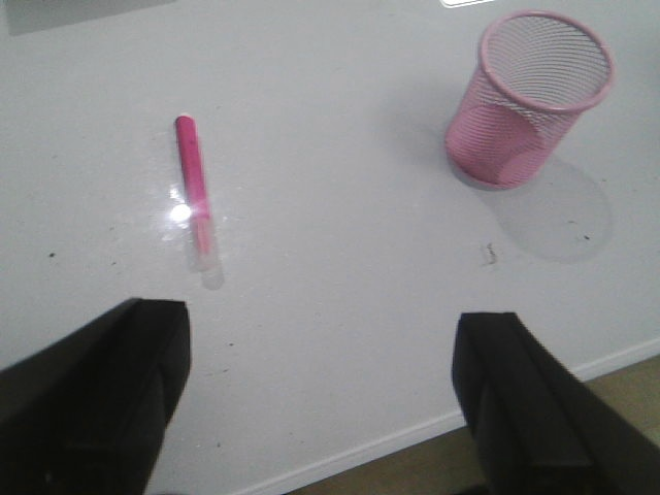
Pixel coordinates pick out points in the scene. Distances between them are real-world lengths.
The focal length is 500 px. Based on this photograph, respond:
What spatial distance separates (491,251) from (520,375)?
0.298m

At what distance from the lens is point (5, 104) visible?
16.20 inches

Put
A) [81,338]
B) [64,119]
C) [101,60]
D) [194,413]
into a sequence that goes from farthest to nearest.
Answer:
[101,60] → [64,119] → [194,413] → [81,338]

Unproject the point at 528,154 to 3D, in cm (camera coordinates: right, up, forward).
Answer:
(13.9, 4.9, 35.7)

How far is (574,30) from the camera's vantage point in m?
0.342

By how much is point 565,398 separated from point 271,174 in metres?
0.330

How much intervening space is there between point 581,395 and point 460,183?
327 millimetres

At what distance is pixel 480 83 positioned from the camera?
332 mm

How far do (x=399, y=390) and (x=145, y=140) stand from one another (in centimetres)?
26.8

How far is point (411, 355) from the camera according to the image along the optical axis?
13.25 inches

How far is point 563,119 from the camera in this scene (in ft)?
1.040

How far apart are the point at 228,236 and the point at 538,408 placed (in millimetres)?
308

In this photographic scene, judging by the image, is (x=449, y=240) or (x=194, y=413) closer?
(x=194, y=413)

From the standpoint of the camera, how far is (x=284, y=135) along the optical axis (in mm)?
411

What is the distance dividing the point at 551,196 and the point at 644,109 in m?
0.131

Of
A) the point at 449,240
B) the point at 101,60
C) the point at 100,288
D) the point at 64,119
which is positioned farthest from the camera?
the point at 101,60

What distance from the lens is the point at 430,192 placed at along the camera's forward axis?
1.287ft

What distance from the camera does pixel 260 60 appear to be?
0.444 meters

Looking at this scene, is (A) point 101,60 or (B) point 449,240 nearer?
(B) point 449,240

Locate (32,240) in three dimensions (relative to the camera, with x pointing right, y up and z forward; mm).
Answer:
(-211, -11, 360)

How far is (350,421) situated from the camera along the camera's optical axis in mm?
317

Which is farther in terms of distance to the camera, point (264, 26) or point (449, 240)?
point (264, 26)

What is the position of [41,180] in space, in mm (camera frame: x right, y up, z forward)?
(-217, 33, 382)
